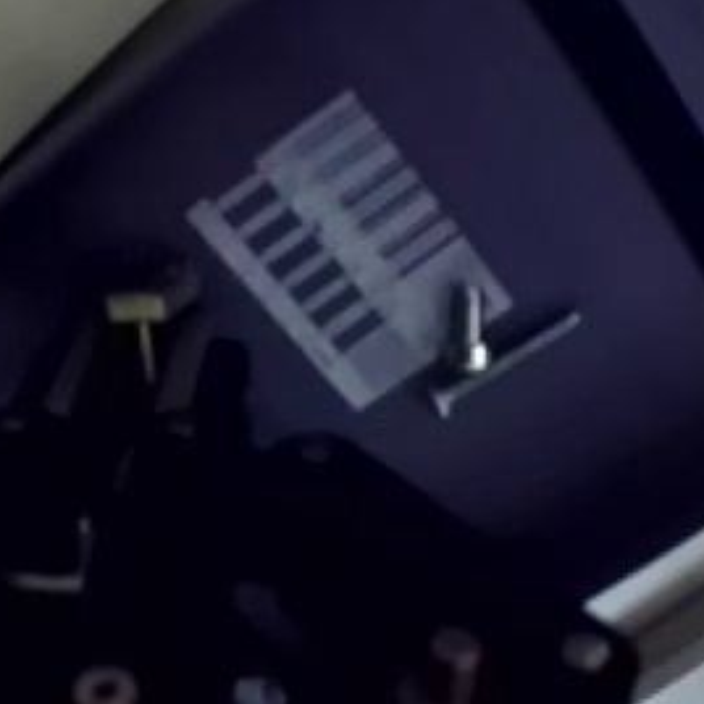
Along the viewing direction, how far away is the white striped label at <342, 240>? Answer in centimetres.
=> 17.5 centimetres.
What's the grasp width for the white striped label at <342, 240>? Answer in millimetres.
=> 49 millimetres.
